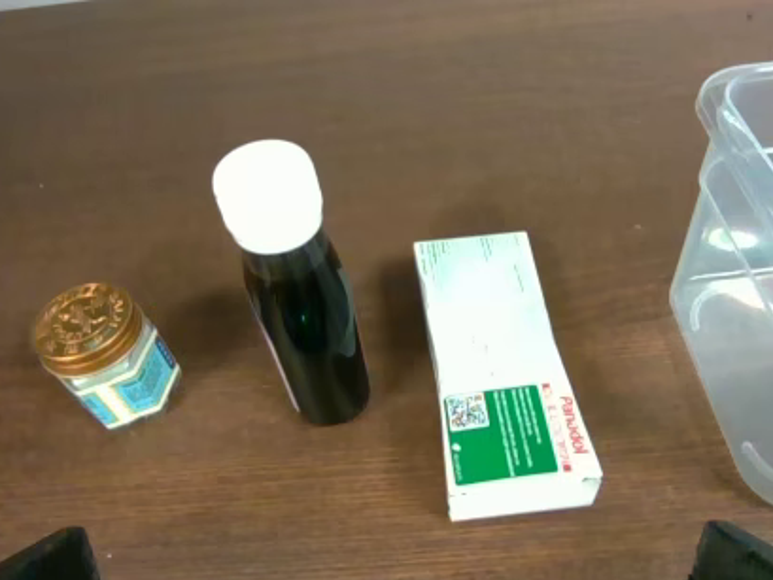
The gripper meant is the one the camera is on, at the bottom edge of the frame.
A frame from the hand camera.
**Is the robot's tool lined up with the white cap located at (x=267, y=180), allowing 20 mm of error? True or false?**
false

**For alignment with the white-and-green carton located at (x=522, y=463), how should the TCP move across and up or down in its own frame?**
right: 41 mm, down: 53 mm

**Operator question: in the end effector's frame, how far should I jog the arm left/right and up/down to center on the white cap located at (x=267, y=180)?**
left: 38 mm, up: 36 mm

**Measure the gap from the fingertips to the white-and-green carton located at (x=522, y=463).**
115 mm

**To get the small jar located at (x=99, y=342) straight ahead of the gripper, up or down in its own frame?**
down

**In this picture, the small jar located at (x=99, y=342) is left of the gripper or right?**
left

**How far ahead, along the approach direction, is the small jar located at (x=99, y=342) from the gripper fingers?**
131 mm

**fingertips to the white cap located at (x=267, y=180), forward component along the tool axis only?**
107 mm

